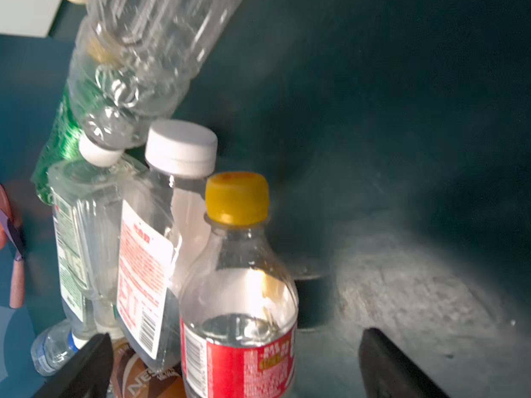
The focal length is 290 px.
How should the brown bottle near (149,396) be displaced, using the camera's left/right, up/down and forward/back directions, so that it sits where the red-print bottle near (238,300) is? Use cm. A rough figure will do. Positive means right and up and forward.

[7, 11, -10]

versus the brown bottle near (149,396), is the red label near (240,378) farther or closer in camera depth?

closer

On the image's horizontal axis, does the brown bottle near (149,396) fall left or right of the red label?

left

If the gripper has to get closer to the red label, which way should it move vertically in the image, down or up?

down

